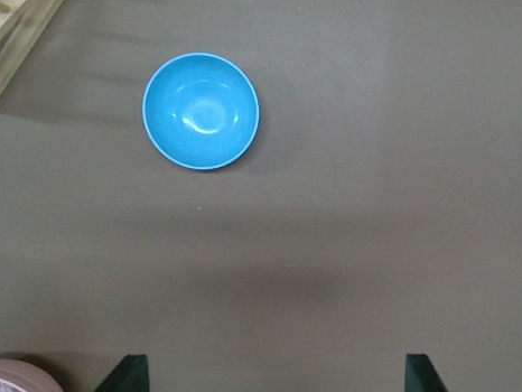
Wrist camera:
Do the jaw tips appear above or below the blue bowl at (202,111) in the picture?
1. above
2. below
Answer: 2
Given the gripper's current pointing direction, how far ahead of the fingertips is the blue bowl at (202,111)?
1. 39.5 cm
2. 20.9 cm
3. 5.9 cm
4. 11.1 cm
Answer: 1
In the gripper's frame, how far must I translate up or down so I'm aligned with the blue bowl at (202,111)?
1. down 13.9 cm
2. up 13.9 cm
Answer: 2
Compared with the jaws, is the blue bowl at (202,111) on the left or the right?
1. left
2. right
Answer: 1
